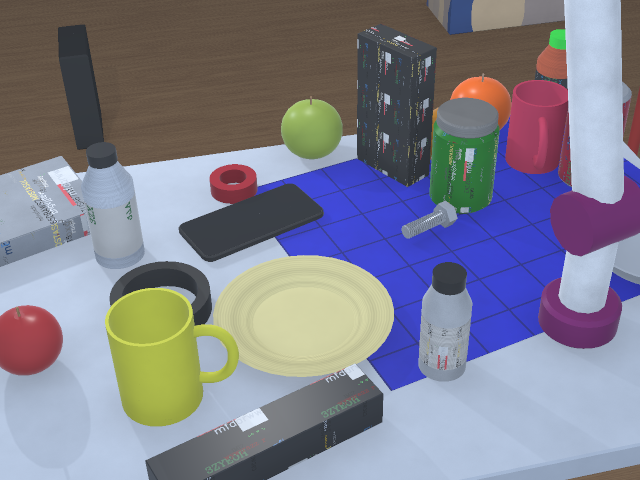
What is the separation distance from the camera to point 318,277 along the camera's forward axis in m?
0.994

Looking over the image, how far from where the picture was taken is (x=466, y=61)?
2.980 m

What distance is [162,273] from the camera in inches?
39.02

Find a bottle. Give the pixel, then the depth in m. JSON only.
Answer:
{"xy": [111, 209], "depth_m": 0.979}

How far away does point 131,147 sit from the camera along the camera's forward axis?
2.615 metres

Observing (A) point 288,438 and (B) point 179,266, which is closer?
(A) point 288,438

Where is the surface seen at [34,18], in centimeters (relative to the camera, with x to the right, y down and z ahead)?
(-98.6, -76.5, 329.4)

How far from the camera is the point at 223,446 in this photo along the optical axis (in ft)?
2.563

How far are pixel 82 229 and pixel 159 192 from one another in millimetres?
113

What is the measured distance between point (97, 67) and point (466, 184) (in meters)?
2.171

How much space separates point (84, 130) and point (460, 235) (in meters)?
1.734

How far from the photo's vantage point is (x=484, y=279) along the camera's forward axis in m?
1.000

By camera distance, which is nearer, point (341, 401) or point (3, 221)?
point (341, 401)

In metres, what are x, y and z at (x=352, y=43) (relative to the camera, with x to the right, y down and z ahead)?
(0.105, -0.638, 3.095)

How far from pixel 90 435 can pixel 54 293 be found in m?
0.207

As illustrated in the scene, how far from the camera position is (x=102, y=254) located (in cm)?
101.8

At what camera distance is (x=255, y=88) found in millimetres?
2868

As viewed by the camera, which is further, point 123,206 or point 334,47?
point 334,47

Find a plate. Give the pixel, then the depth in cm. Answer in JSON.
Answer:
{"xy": [305, 315], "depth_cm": 95.5}
